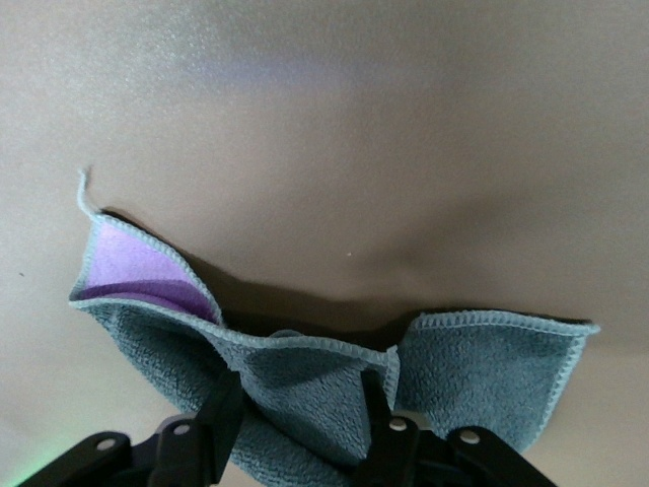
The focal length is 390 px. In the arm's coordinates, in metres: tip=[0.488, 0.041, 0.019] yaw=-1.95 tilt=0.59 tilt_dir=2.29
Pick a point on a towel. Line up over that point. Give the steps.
Towel: at (304, 391)
Going straight down, the gripper lands at: (304, 380)
Error right in the image ≈ 0.001 m
Error up in the image ≈ -0.005 m
Image right, in the arm's axes = (cos(yaw), sin(yaw)) = (cos(-1.95), sin(-1.95)) = (-0.370, -0.929)
Image up, in the arm's axes = (-sin(yaw), cos(yaw)) = (0.929, -0.370)
Move = error right × image right + error up × image up = 0.001 × (-0.370, -0.929) + (-0.005) × (0.929, -0.370) = (-0.005, 0.001) m
Goal = tip + move = (0.488, 0.041) + (-0.005, 0.001) = (0.483, 0.042) m
Length of the move = √((-0.005)² + 0.001²) = 0.005 m
Lined up before moving (within 0.02 m)? 0.005 < 0.02, so yes
